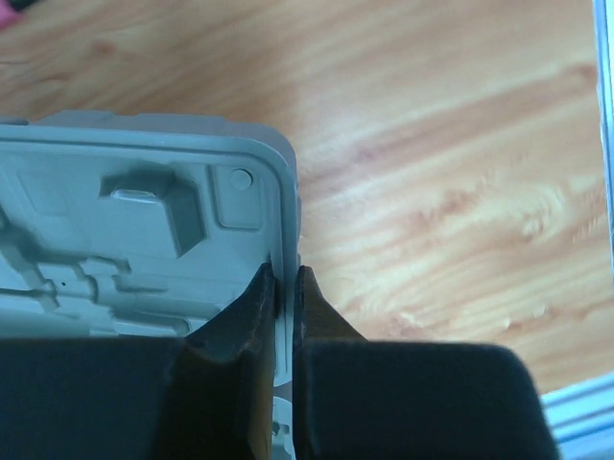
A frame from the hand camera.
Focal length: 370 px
point 127,220 depth: 12.6cm.
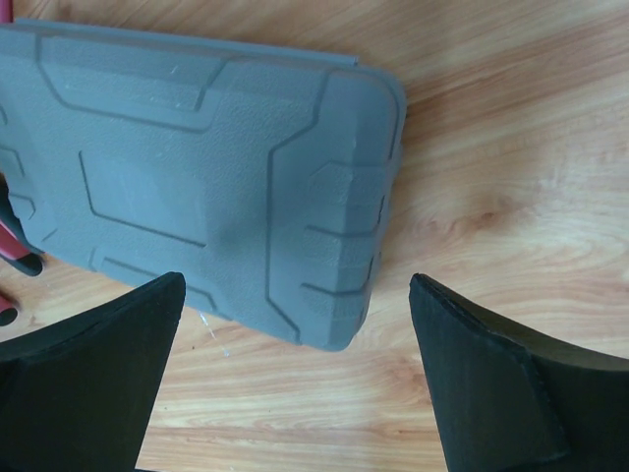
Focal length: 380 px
point 323,280 depth: 14.9cm.
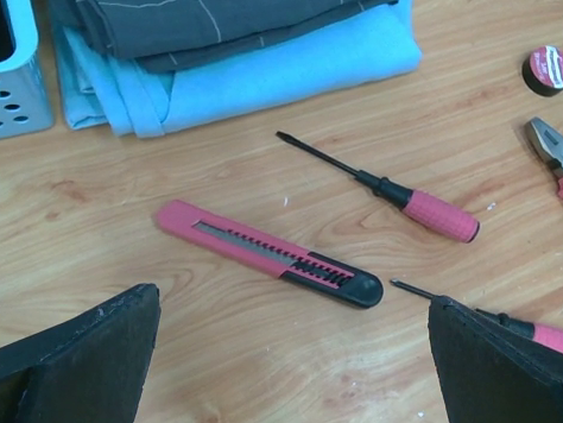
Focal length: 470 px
point 328,308 depth: 31.7cm.
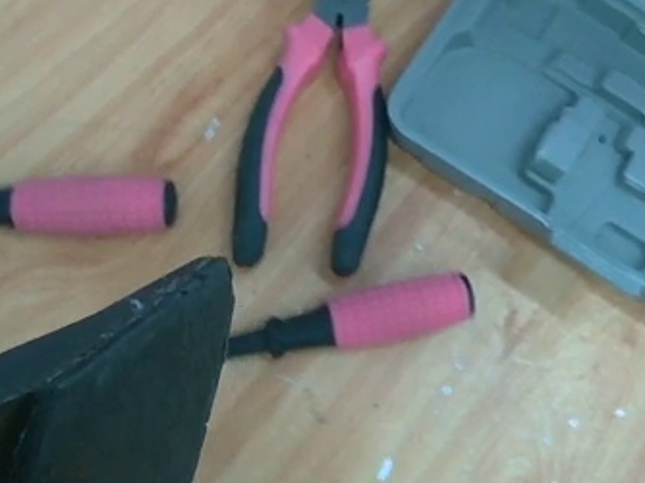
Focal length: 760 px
point 261,453 depth: 29.1cm.
